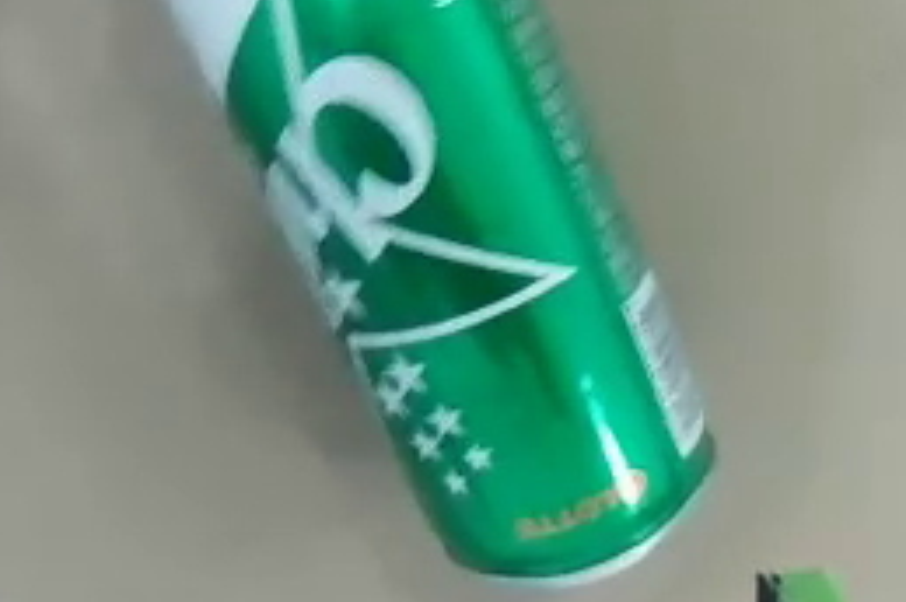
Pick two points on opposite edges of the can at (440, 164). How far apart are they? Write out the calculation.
Actual span ≈ 4.8 cm
Edge pixels: (286, 230), (579, 106)
Apparent span = √((579 - 286)² + (230 - 106)²) = 318 px
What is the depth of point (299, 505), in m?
0.240
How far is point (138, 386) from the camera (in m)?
0.230
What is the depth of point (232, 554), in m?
0.242
